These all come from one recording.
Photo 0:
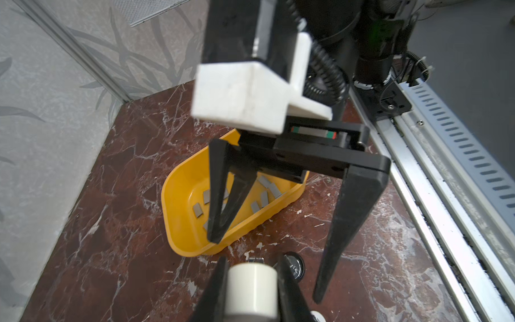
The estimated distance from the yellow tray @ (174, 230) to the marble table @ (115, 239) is 0.193 meters.
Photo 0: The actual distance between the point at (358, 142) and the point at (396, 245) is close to 0.221 meters.
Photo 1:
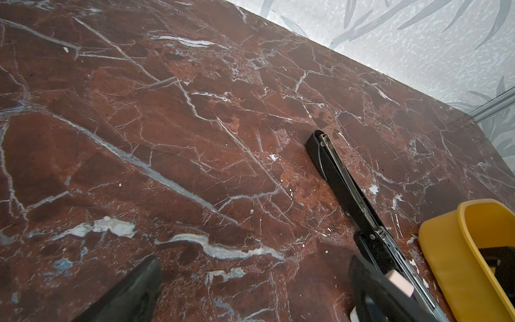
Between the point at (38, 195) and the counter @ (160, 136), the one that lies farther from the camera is the counter @ (160, 136).
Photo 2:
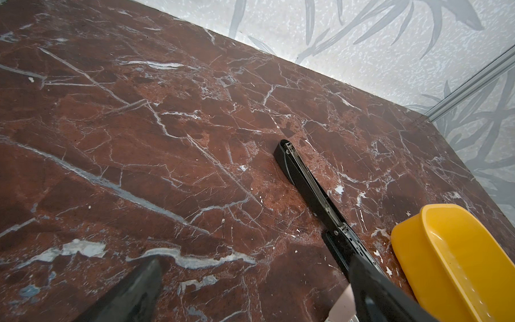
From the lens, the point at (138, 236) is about 0.186 meters away.
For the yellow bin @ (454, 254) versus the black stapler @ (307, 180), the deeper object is the yellow bin.
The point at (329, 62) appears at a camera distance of 0.586 meters.
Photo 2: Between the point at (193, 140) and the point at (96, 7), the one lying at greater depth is the point at (96, 7).
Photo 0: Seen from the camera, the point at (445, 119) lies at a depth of 0.327 meters.
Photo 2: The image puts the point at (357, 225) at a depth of 0.304 meters.
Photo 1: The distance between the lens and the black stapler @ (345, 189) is 0.251 meters.
